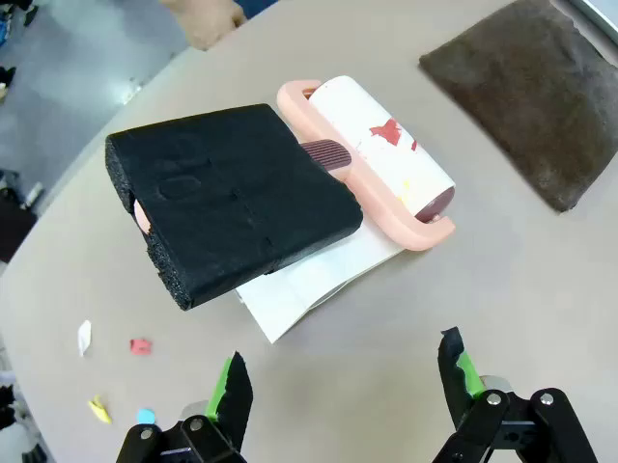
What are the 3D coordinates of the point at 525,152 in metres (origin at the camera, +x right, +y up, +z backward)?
(0.162, 0.063, -0.222)

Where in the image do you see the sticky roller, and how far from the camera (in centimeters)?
(386, 146), 19.0 centimeters

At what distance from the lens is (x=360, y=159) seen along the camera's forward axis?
18.6 centimetres

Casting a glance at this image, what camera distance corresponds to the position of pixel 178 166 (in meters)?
0.127

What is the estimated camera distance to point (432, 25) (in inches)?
10.31

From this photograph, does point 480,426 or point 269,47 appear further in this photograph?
point 269,47

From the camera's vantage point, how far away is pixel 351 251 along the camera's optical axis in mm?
168

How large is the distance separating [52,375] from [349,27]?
455mm

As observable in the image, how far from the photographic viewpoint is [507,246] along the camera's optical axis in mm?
222

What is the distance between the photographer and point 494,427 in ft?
0.226

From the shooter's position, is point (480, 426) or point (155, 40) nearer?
point (480, 426)

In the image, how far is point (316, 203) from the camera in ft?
0.468

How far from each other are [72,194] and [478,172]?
0.377m

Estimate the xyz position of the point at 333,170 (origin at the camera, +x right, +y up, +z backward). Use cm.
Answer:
(1.2, 3.4, -17.3)

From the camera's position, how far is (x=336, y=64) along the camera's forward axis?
0.890 ft

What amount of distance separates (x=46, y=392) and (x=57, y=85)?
6.491 feet

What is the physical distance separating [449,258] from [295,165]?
0.137 m

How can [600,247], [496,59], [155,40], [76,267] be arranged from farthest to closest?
[155,40] > [76,267] > [496,59] > [600,247]
